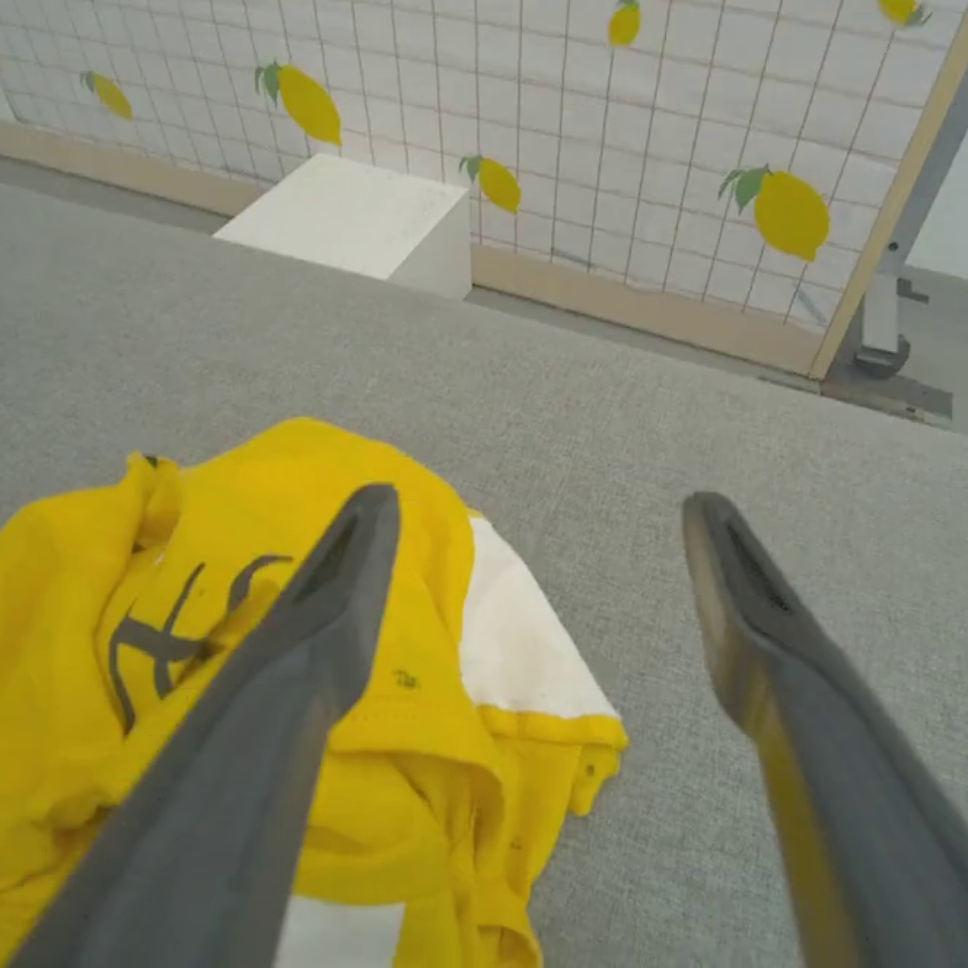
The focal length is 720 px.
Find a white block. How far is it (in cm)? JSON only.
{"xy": [360, 219], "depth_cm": 82.3}
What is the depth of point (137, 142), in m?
1.032
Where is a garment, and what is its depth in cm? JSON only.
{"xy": [127, 576], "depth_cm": 18.6}
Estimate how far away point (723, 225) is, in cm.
77.7
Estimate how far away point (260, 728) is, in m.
0.068
